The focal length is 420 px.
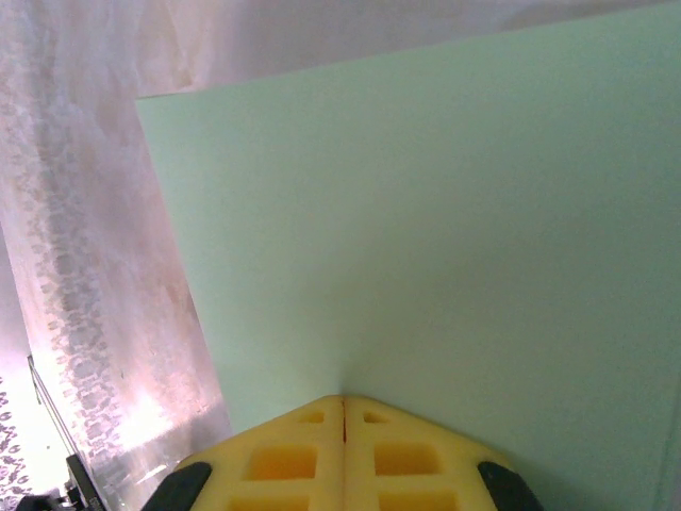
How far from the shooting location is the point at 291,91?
7.8 centimetres

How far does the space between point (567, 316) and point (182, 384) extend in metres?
0.15

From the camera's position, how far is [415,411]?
0.08m

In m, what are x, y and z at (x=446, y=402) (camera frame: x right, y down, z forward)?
(0.018, 0.025, 0.073)

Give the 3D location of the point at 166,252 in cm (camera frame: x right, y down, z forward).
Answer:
(-6.3, -0.3, 15.1)

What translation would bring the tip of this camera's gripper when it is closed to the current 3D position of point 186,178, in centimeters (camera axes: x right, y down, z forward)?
(-4.2, -5.7, 1.8)

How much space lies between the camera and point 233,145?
0.307 feet

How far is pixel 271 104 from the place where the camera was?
82 mm

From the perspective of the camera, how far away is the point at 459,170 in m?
0.06

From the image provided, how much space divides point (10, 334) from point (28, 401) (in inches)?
4.42

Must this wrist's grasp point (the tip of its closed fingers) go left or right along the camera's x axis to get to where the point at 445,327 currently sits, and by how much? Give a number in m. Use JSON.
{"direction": "right", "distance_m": 0.017}

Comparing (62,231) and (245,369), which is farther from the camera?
(62,231)

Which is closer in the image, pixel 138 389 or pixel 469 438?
pixel 469 438

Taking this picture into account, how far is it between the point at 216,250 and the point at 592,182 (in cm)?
8.9

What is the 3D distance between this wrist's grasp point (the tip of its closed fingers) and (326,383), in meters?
0.008

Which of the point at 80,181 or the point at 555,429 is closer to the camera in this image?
the point at 555,429

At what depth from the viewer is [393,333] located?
77 mm

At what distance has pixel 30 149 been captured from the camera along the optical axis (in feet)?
0.92

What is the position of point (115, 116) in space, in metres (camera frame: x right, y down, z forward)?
(-0.086, -0.055, 0.158)

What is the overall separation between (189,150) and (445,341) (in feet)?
0.26

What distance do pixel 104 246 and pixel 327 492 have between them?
0.623 feet

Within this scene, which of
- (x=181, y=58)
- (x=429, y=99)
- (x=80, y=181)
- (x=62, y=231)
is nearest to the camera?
(x=429, y=99)

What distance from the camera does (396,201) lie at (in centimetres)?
6.9

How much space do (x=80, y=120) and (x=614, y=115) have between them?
0.21 metres

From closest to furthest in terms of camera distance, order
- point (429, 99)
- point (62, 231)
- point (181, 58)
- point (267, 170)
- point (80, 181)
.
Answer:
point (429, 99) → point (267, 170) → point (181, 58) → point (80, 181) → point (62, 231)

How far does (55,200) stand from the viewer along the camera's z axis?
259 mm

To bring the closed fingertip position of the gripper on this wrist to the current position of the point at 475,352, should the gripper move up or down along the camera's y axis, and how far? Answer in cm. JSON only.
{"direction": "up", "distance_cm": 2.1}
